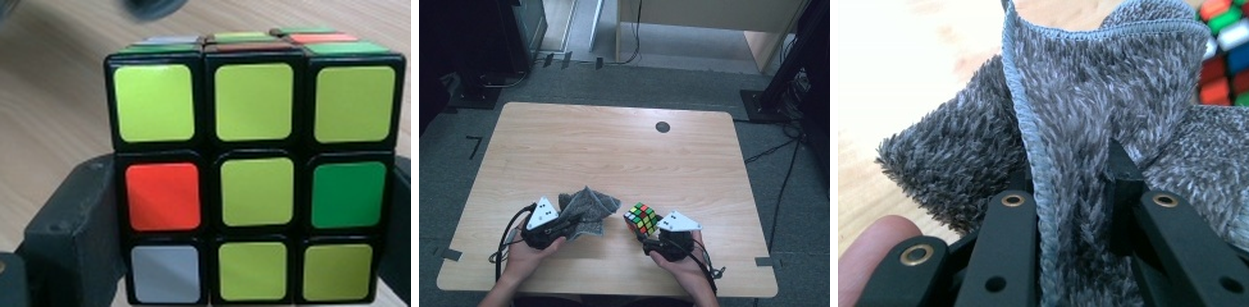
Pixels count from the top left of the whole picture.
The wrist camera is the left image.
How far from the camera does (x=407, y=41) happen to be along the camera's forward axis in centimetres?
22.1

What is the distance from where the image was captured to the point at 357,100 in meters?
0.080

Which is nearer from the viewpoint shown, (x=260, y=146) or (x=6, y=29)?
(x=260, y=146)

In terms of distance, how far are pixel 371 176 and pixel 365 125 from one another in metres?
0.010

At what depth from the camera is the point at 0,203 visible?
0.582 feet

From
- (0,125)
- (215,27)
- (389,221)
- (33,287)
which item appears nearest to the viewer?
(33,287)

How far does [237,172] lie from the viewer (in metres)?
0.083

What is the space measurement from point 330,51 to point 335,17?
0.565 feet

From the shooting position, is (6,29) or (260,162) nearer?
(260,162)

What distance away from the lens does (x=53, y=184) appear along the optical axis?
0.180 meters

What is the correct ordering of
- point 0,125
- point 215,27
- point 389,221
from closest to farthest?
point 389,221 < point 0,125 < point 215,27

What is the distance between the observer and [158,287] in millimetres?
93

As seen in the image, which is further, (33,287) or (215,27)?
(215,27)

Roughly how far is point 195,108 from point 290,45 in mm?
22

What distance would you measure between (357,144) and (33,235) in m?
0.058

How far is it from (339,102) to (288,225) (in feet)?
0.085

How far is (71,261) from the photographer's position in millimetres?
66

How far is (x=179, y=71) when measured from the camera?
0.259 feet

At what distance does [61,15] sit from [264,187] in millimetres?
207

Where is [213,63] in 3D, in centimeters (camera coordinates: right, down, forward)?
(0.1, -1.6, 7.8)

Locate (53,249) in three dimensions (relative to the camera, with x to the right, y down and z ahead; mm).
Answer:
(-23, 14, 66)

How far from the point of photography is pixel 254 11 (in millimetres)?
242

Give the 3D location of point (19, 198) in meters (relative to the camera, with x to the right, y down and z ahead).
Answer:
(-0.075, 0.018, 0.178)
